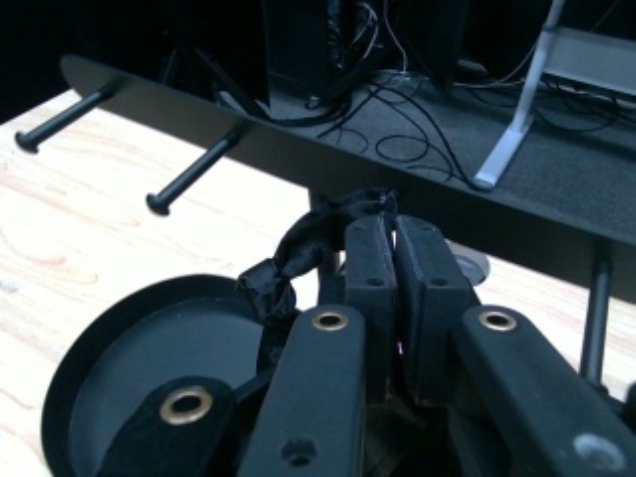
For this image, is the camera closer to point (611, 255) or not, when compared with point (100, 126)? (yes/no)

yes

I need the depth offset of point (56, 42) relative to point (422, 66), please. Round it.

-54 cm

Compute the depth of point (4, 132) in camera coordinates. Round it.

53 cm

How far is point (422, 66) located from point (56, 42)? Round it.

122 cm

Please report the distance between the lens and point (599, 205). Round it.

126 cm

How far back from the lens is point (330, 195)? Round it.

16 cm

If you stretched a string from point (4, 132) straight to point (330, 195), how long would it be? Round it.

53 cm

